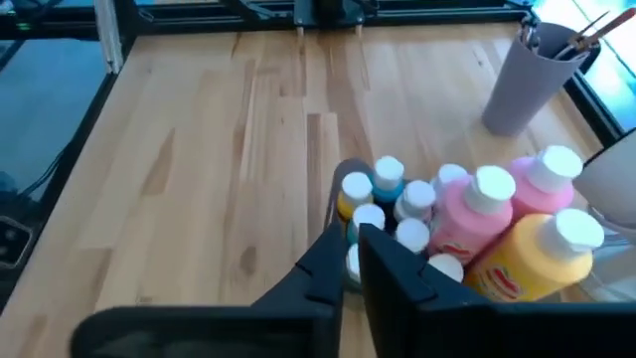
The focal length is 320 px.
Quick check: the pink bottle near 473,218 wider than 70 mm? Return a boolean.
False
Find the depth of the pink bottle near 473,218. I need it in millimetres.
227 mm
